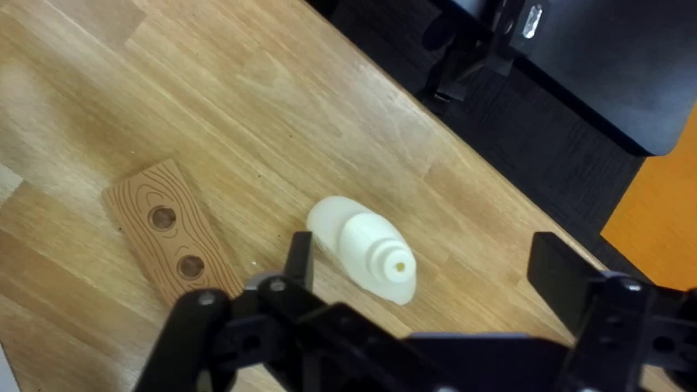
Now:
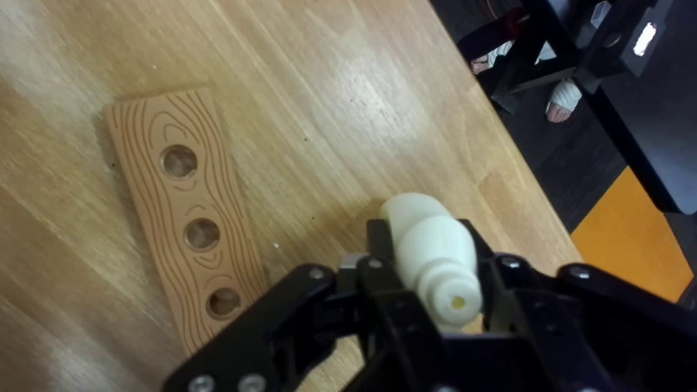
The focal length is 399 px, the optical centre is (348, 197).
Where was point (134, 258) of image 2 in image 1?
[149, 292]
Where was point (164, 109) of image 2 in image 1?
[143, 182]
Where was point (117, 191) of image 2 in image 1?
[127, 247]
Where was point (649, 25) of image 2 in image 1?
[533, 8]
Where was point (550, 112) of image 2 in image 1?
hidden
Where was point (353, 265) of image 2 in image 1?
on the gripper
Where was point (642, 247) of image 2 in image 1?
out of view
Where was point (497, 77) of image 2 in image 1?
[440, 70]
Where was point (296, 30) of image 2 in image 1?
[232, 94]
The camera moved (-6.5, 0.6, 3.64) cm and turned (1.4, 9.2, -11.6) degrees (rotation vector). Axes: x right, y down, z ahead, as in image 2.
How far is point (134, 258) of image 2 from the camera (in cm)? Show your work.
In image 1: (149, 292)
Lens distortion: small
Without the rotation = (149, 292) rotated by (-1.4, -9.2, 11.6) degrees = (42, 259)
Shift in x = 42 - 134 = -92 px
Pixels from centre = 42 - 348 = -306 px
Depth = (focal length · move right - pixels from centre · move ahead) / shift = (399 · (-6.5) - (-306) · 3.64) / (-92) = (-2593.5 - (-1113.84)) / (-92) = -1479.66 / (-92) = 16.1 cm
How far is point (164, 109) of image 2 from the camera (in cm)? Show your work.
In image 1: (143, 182)
Lens distortion: small
Without the rotation = (143, 182) rotated by (-1.4, -9.2, 11.6) degrees = (62, 139)
Shift in x = 62 - 164 = -102 px
Pixels from centre = 62 - 348 = -286 px
Depth = (focal length · move right - pixels from centre · move ahead) / shift = (399 · (-6.5) - (-286) · 3.64) / (-102) = (-2593.5 - (-1041.04)) / (-102) = -1552.46 / (-102) = 15.2 cm
